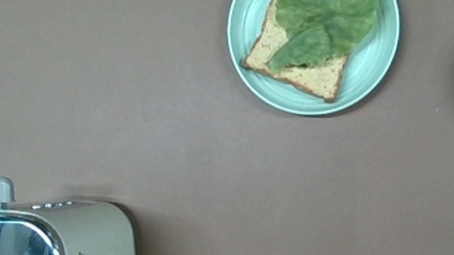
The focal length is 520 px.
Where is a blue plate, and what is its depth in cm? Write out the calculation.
Pixel: (371, 61)
Edge pixels: (227, 28), (399, 28)
Size in the image = 399 - 227 = 172 px
True size: about 20.0 cm
Depth = focal length * true size / size in the image = 520 * 20.0 / 172 = 60.5 cm
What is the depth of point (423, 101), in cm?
61.1
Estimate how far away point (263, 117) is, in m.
0.636
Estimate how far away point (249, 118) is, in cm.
63.9
